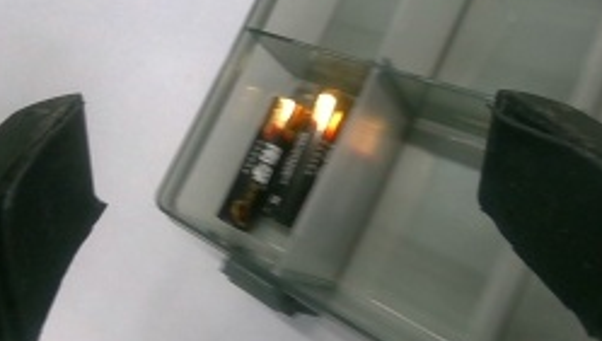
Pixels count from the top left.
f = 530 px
Operator: Depth to the spot at (525, 13), please.
Robot: 0.175 meters
Operator: depth of the spot at (317, 209)
Robot: 0.144 meters
Operator: What's the depth of the spot at (286, 1) in this frame?
Robot: 0.172 meters
Operator: Find the distance between the spot at (504, 262) and the camera.
Robot: 0.156 meters
Operator: As seen in the photo, which lies farther from the camera: the spot at (600, 325) or the spot at (110, 334)?
Robot: the spot at (110, 334)
